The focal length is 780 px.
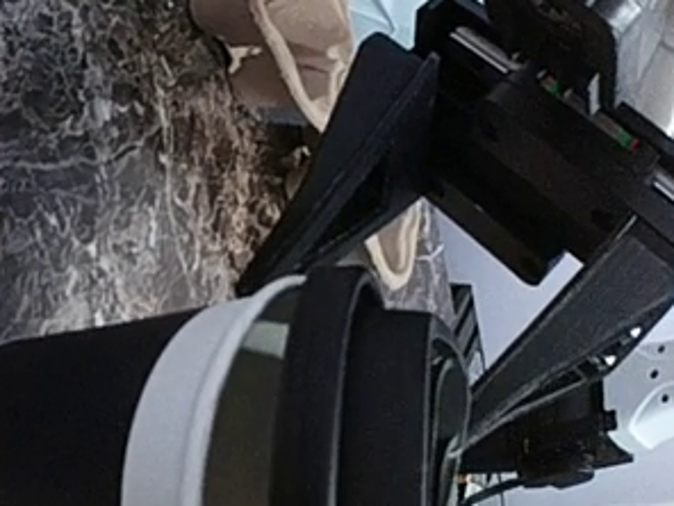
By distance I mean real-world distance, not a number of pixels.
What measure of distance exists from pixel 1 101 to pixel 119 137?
0.061 m

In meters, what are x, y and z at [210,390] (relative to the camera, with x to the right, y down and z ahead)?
(-0.019, 0.022, 0.121)

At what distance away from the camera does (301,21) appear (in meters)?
0.396

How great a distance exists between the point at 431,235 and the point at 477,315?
16.9cm

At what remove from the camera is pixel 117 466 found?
0.403ft

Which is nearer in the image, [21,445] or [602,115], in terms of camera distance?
[21,445]

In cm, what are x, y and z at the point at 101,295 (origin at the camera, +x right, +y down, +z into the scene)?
(-8.0, 1.5, 25.9)

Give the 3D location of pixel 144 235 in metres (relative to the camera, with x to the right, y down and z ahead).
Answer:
(-0.072, -0.006, 0.286)

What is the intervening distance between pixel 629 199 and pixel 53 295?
172 millimetres

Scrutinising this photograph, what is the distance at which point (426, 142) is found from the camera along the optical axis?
23.0 cm

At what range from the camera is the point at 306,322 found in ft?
0.406

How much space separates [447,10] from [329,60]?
18.1cm

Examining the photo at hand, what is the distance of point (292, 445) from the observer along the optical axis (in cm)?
11.2

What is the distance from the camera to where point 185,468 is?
4.57 inches

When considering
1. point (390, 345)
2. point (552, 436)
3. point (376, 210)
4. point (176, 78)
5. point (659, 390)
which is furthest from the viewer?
point (552, 436)

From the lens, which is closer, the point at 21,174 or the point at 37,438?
the point at 37,438

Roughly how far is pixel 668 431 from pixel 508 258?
30.9 cm

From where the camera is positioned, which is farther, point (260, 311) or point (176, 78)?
point (176, 78)

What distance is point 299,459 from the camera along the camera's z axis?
11.1 centimetres

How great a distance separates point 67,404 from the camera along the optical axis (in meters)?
0.135

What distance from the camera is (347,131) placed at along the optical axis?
7.85 inches

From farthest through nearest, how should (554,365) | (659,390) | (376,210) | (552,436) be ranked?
(552,436)
(659,390)
(376,210)
(554,365)

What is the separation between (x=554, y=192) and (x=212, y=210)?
17.5 cm
